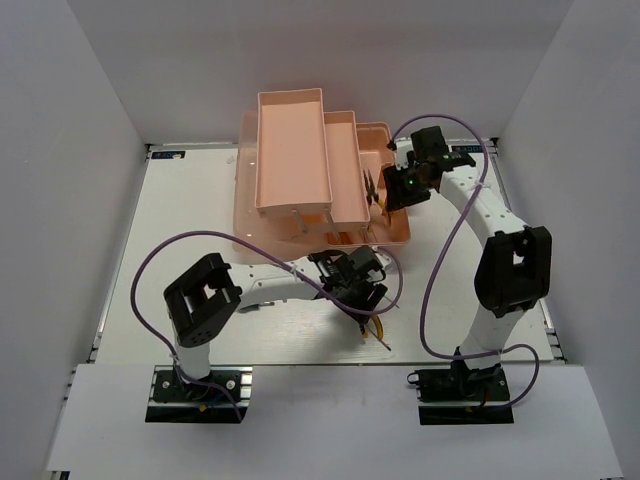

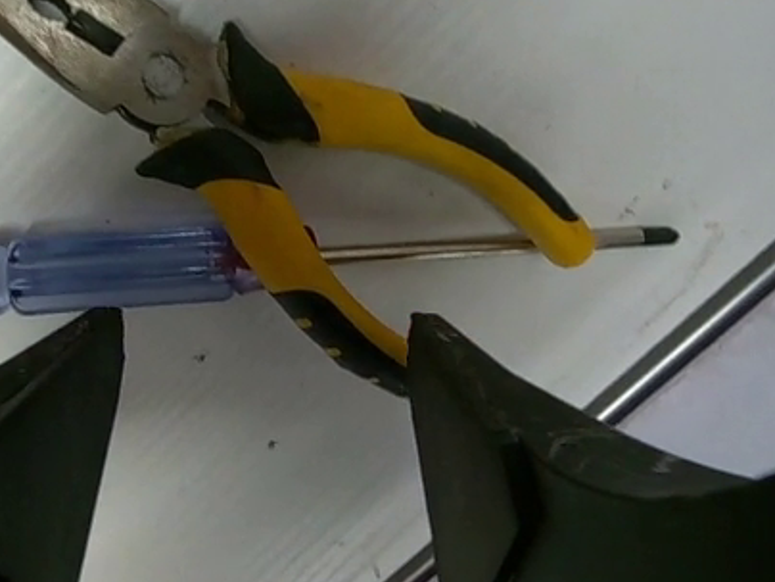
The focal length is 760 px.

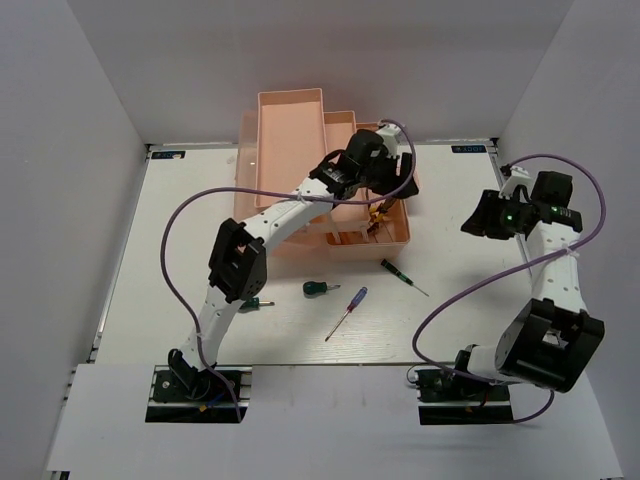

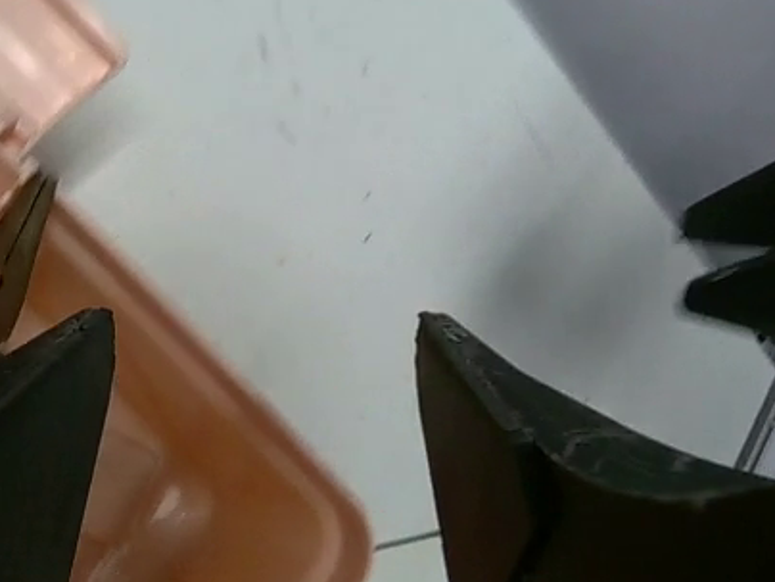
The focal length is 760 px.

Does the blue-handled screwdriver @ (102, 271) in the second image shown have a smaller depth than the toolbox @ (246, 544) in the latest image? Yes
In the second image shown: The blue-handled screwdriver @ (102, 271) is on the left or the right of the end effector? left
